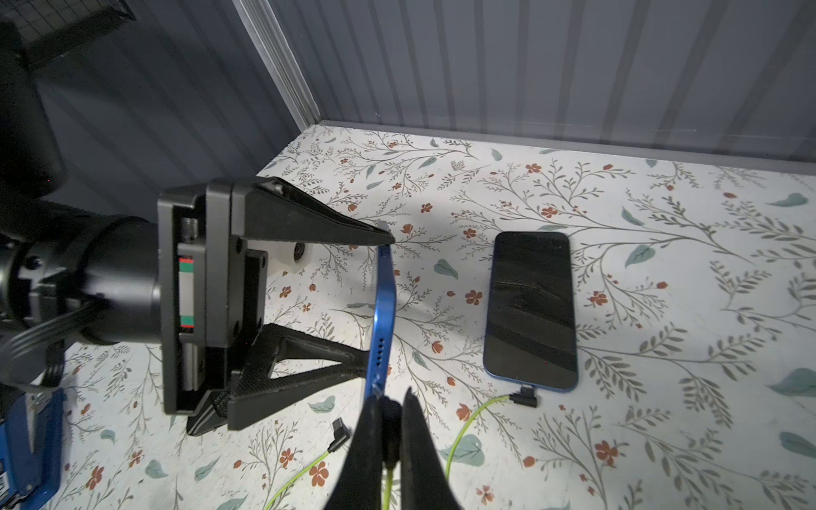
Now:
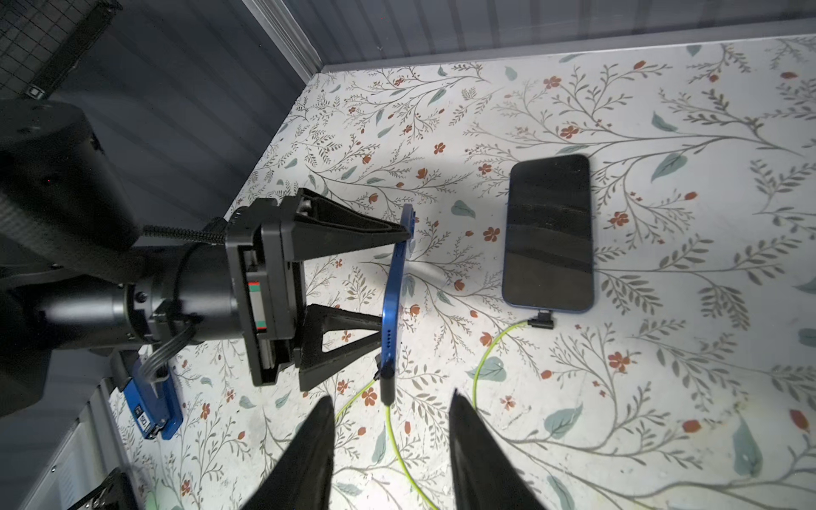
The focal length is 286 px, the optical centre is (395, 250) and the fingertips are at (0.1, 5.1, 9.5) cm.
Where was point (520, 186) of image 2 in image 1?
[504, 254]
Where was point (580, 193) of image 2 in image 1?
[562, 268]
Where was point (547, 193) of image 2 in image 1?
[529, 264]
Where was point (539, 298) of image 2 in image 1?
[522, 371]
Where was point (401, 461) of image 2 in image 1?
out of view
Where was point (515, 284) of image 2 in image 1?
[497, 353]
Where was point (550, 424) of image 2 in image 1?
out of view
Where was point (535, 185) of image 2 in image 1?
[518, 255]
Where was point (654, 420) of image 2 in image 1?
out of view
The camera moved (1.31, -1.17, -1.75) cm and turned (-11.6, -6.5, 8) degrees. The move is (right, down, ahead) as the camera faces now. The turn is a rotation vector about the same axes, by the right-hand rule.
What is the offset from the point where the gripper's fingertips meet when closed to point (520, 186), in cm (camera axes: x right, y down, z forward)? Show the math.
Same point in image 1: (504, 254)
Lens distortion: small
Without the rotation = (504, 254) rotated by (11.6, 6.5, -8) degrees = (541, 175)
Disparity in x = 541 - 520 = 21 px
Pixels from centre = 541 - 395 = 146 px
Depth = (focal length * move right - pixels from centre * move ahead) / disparity = (286 * 1.31 - 146 * (-1.75)) / 21 = (374.66 - (-255.5)) / 21 = 630.16 / 21 = 30.0 cm
Right of the camera ≈ 13.1 cm
Down from the camera ≈ -6.2 cm
From the fingertips = (right, down, depth) - fingertips = (13.1, -6.2, 30.0) - (0.1, 5.1, 9.5) = (13.0, -11.3, 20.5) cm
Between the fingers? no
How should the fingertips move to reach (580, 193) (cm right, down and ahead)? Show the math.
Same point in image 1: (562, 268)
Lens distortion: small
Without the rotation = (562, 268) rotated by (11.6, 6.5, -8) degrees = (609, 181)
Disparity in x = 609 - 580 = 29 px
Pixels from centre = 609 - 395 = 214 px
Depth = (focal length * move right - pixels from centre * move ahead) / disparity = (286 * 1.31 - 214 * (-1.75)) / 29 = (374.66 - (-374.5)) / 29 = 749.16 / 29 = 25.8 cm
Right of the camera ≈ 16.8 cm
Down from the camera ≈ -4.8 cm
From the fingertips = (right, down, depth) - fingertips = (16.8, -4.8, 25.8) - (0.1, 5.1, 9.5) = (16.7, -9.9, 16.3) cm
Between the fingers? no
